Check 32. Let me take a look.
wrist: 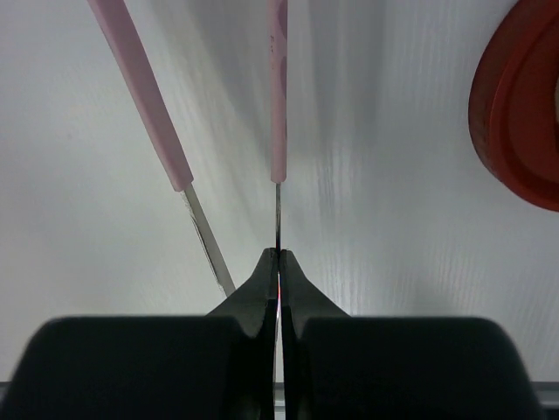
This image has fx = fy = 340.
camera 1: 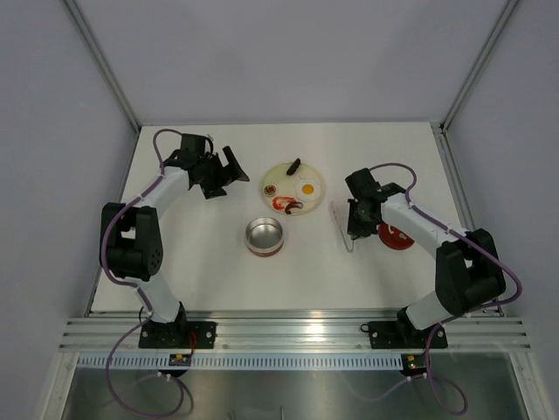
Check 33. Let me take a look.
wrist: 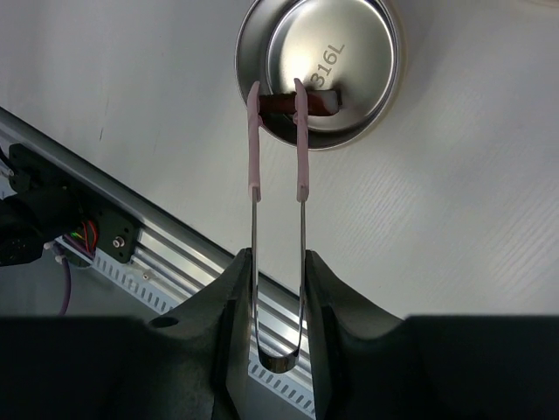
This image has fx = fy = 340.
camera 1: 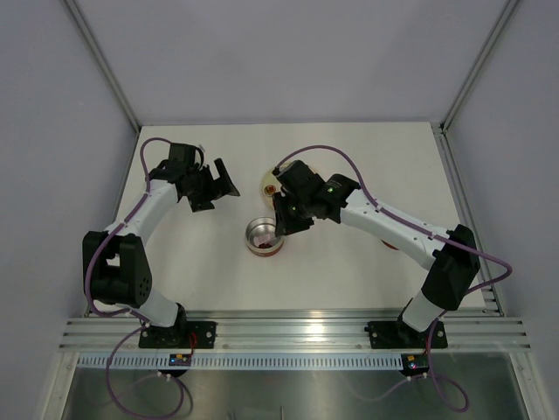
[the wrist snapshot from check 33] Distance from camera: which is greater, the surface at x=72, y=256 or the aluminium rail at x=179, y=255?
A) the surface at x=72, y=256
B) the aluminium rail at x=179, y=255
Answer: A
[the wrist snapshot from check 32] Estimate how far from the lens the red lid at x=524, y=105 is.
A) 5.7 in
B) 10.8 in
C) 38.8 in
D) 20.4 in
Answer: A
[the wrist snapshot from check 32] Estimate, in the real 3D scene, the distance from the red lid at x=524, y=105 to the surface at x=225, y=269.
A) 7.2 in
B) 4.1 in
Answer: A
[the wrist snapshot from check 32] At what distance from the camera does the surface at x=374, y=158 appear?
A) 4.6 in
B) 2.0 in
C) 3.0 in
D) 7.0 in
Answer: D
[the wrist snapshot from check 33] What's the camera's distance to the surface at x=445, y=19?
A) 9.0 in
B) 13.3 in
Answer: A
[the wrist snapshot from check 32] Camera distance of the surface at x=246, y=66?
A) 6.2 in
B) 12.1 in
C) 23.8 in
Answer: A
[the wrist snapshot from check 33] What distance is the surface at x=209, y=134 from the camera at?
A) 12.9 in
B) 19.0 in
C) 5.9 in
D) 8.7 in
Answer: A
